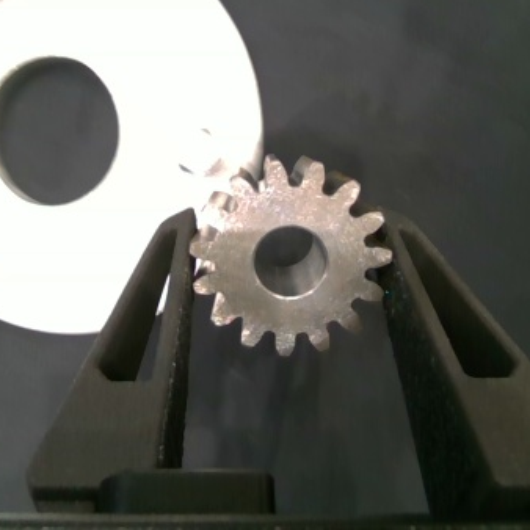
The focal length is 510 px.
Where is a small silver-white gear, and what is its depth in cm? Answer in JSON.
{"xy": [289, 295], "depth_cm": 10.8}
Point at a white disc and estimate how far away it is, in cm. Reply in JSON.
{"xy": [132, 19], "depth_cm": 16.5}
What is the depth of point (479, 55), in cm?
16.2
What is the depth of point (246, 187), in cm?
10.1
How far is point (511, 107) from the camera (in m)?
0.16
